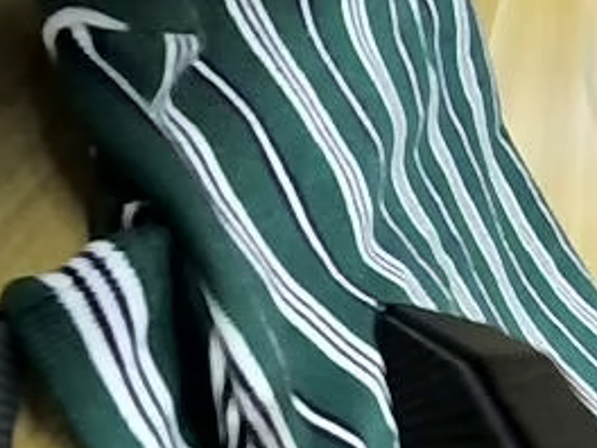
Looking at this photo, is the spot at pixel x=247, y=397 or the striped T-shirt near x=344, y=127 farther from where the picture was taken?
the striped T-shirt near x=344, y=127
Camera-to-spot at pixel x=494, y=130 range? I need it in cm.
26.5 cm
So how far away from us is the spot at pixel x=16, y=64 in this picture? I need it in cm.
10.5 cm
Does the spot at pixel x=356, y=433 lie farther from the camera than the spot at pixel x=84, y=116? Reply YES or NO.
YES
How far from the camera would you say the spot at pixel x=116, y=195 is? I need it in cm.
10.8 cm
Can you measure the spot at pixel x=356, y=433 to the spot at pixel x=494, y=130? I need it in cm.
15.7 cm
how far away is the spot at pixel x=152, y=437 from the camera in this shot
I need it in cm.
10.4 cm
Please estimate how far the spot at pixel x=247, y=397 lies from the striped T-shirt near x=344, y=127. I need it in cm.
7.7 cm
